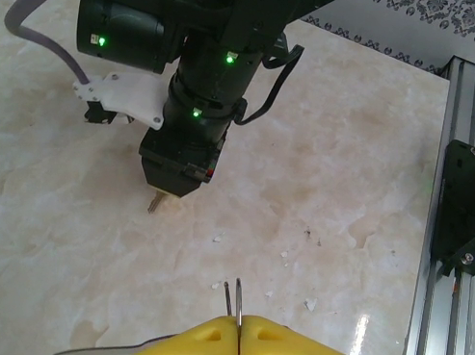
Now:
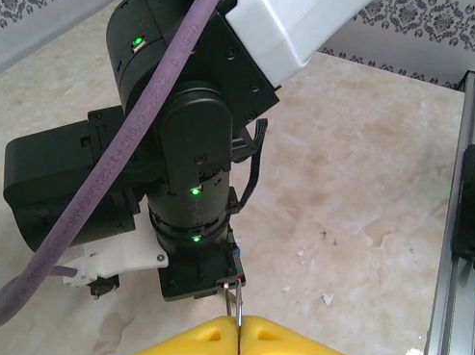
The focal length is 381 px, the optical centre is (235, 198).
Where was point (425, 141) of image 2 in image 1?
[410, 133]
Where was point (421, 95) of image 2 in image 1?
[408, 81]
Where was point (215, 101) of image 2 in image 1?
moved
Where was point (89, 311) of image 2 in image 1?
[57, 319]
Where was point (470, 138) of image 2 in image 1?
[453, 131]
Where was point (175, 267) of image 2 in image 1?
moved
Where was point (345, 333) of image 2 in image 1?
[327, 341]
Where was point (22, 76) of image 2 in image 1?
out of view
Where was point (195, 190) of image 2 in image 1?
moved
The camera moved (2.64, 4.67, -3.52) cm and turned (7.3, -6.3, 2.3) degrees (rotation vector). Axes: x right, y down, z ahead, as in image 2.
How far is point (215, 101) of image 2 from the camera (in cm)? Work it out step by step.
In image 1: it moved, so can't triangulate
Estimated depth ≈ 16.0 cm
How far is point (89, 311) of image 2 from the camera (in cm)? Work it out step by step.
In image 1: (57, 319)
Lens distortion: small
Corrected for the turn = (57, 319) rotated by (-7.3, 6.3, -2.3) degrees = (104, 375)
Parallax in y = 375 − 311 = 64 px
Pixels from centre = 375 − 198 = 177 px
Depth = (focal length × move down − pixels from centre × move ahead) / parallax = (381 × 4.67 − 177 × (-3.52)) / 64 = (1779.27 − (-623.04)) / 64 = 2402.31 / 64 = 37.5 cm
